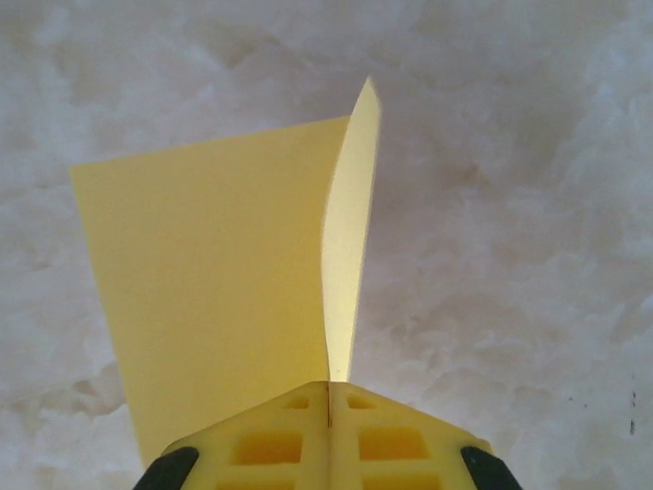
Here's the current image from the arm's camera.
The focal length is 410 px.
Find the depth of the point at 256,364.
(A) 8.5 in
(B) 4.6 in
A
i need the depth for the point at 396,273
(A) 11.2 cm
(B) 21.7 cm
B
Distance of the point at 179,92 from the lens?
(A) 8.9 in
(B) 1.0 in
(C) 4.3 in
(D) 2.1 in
A
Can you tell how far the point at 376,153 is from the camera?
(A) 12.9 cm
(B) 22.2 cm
B
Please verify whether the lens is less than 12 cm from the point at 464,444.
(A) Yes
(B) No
A
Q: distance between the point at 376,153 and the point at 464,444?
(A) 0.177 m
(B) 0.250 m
A
